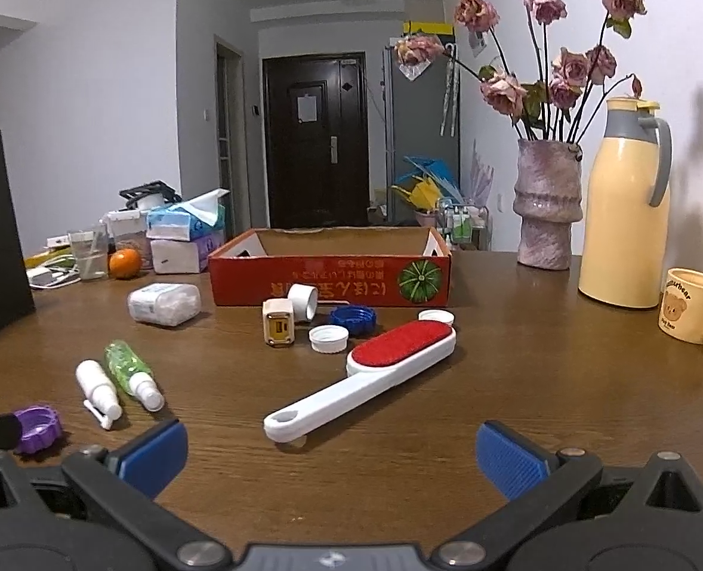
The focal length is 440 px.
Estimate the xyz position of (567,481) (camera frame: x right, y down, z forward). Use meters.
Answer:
(0.043, 0.037, 0.074)

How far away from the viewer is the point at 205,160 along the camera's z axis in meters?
3.386

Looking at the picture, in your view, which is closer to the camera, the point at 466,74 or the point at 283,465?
the point at 283,465

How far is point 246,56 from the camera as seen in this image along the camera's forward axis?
13.946 ft

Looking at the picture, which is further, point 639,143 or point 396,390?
point 639,143

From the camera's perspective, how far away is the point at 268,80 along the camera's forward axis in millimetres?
4703

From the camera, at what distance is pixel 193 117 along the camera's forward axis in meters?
3.082

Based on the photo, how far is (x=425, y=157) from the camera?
10.636 feet

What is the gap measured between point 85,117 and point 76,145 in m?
0.229

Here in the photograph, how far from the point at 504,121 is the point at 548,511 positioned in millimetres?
2169

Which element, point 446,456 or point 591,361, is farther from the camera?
point 591,361

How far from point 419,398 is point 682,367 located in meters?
0.320

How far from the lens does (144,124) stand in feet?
9.149

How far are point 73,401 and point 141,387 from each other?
9.0 centimetres

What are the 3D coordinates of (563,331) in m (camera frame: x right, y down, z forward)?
(0.262, 0.053, 0.504)

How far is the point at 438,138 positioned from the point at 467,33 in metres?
0.874

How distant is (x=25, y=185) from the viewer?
2912mm

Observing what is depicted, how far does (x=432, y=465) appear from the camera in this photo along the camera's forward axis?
0.287 meters

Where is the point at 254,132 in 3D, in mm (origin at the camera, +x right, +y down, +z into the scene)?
(-1052, -1706, 4631)

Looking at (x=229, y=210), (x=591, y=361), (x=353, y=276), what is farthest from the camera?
(x=229, y=210)

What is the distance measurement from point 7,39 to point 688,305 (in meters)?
4.579

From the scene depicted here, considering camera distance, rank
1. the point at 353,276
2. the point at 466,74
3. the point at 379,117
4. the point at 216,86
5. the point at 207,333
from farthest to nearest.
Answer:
the point at 379,117
the point at 216,86
the point at 466,74
the point at 353,276
the point at 207,333

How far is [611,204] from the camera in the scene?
561 mm
